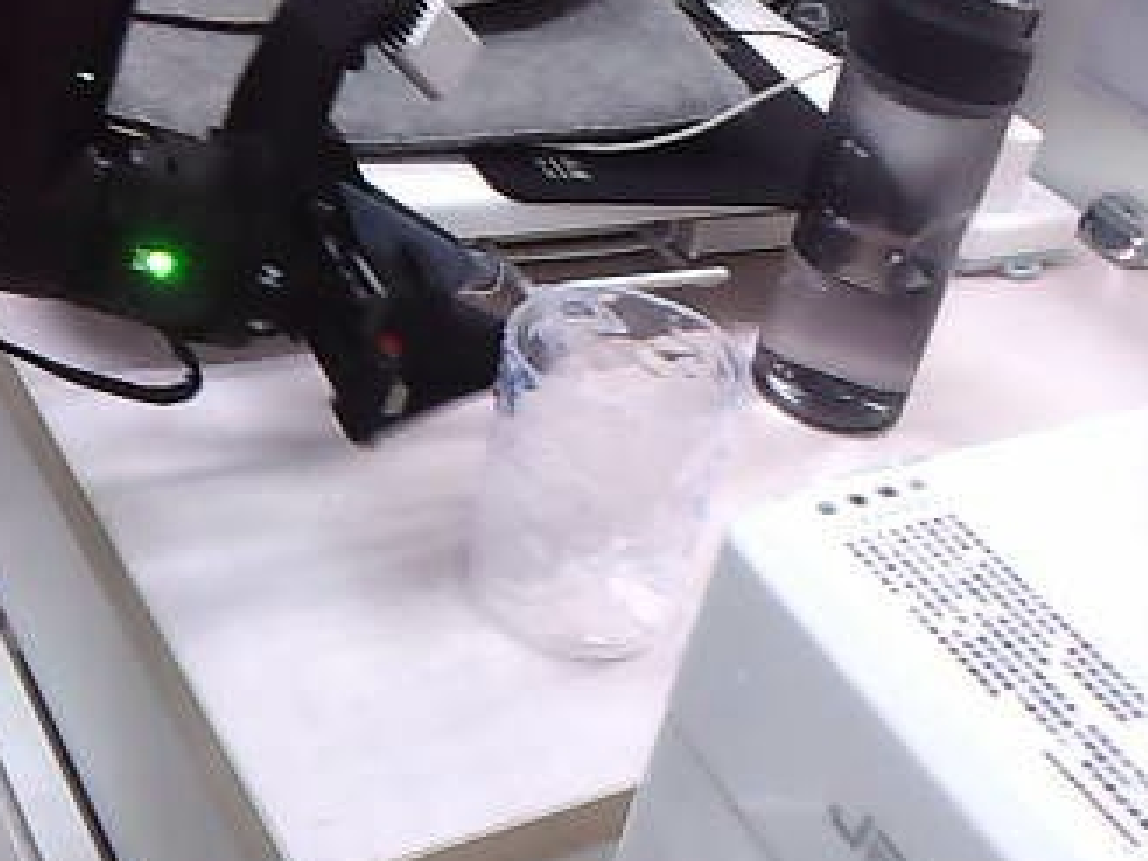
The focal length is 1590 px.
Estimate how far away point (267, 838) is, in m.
0.44
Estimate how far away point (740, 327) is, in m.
0.73
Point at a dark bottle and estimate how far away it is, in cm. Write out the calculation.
Location: (939, 47)
Endpoints: (827, 147), (976, 197)
Size in the image = √((976 - 827)² + (197 - 147)²) = 157 px
Physical size ≈ 6.4 cm
Distance = focal length · physical size / size in the image = 1590 · 6.4 / 157 = 64.8 cm
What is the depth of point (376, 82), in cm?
68.4
